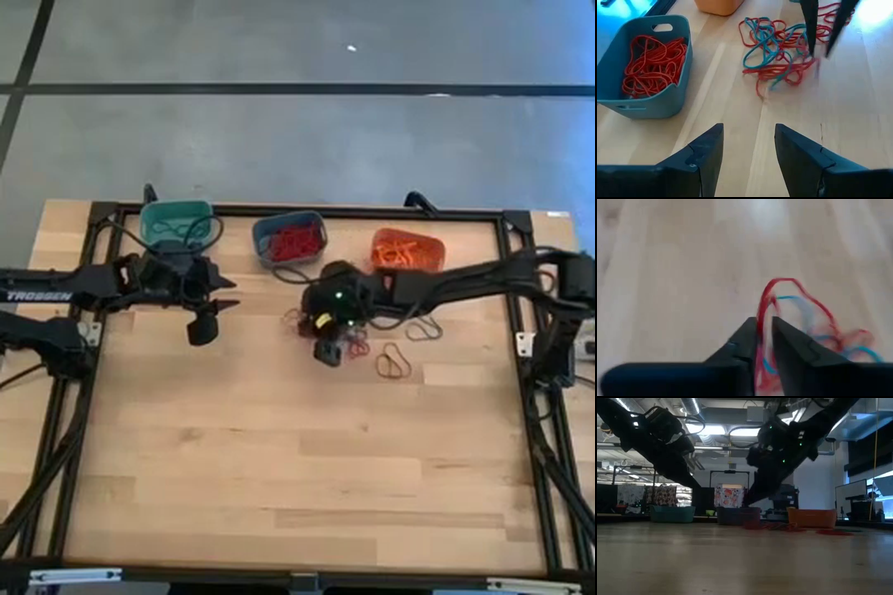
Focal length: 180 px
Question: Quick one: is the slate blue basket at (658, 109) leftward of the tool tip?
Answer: Yep.

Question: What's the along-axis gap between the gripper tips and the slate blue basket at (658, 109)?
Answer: ~9.5cm.

